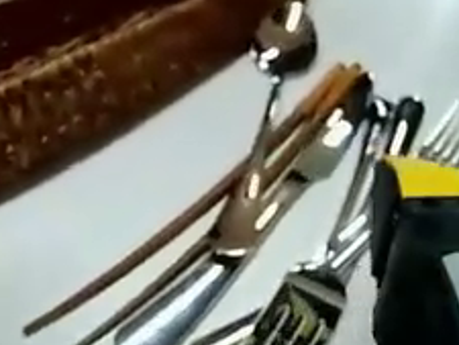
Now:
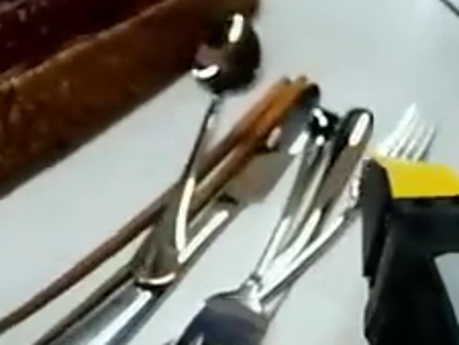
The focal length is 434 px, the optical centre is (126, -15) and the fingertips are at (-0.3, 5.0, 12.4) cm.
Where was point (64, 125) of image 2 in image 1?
[133, 97]
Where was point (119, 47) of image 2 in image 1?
[186, 24]
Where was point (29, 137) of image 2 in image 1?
[97, 108]
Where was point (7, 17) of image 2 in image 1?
out of view
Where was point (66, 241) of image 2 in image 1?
[140, 213]
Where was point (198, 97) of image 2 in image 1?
[259, 77]
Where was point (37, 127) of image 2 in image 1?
[105, 98]
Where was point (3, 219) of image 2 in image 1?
[74, 188]
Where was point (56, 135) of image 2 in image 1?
[124, 107]
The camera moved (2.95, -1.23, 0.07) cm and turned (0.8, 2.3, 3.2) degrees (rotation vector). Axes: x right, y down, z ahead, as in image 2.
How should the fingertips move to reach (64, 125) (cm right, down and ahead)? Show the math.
Match in image 1: (133, 97)
Lens distortion: small
With the camera's turn undone = (133, 97) rotated by (-0.8, -2.3, -3.2) degrees = (122, 103)
Disparity in x = 122 - 64 = 58 px
Pixels from centre = 122 - 126 = -4 px
Depth = (focal length × move right - pixels from centre × move ahead) / disparity = (434 × 2.95 - (-4) × 0.07) / 58 = (1280.3 - (-0.28)) / 58 = 1280.58 / 58 = 22.1 cm
Right of the camera ≈ -3.3 cm
Down from the camera ≈ 7.4 cm
From the fingertips = (right, down, depth) - fingertips = (-3.3, 7.4, 22.1) - (-0.3, 5.0, 12.4) = (-3.0, 2.4, 9.7) cm
Would the fingertips close on that exact spot? no
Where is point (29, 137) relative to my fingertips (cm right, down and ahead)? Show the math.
Match in image 1: (97, 108)
Lens distortion: too large to triangulate
Depth ≈ 20.0 cm
Right of the camera ≈ -4.8 cm
Down from the camera ≈ 7.5 cm
From the fingertips = (right, down, depth) - fingertips = (-4.8, 7.5, 20.0) - (-0.3, 5.0, 12.4) = (-4.5, 2.5, 7.6) cm
Would the fingertips close on that exact spot? no
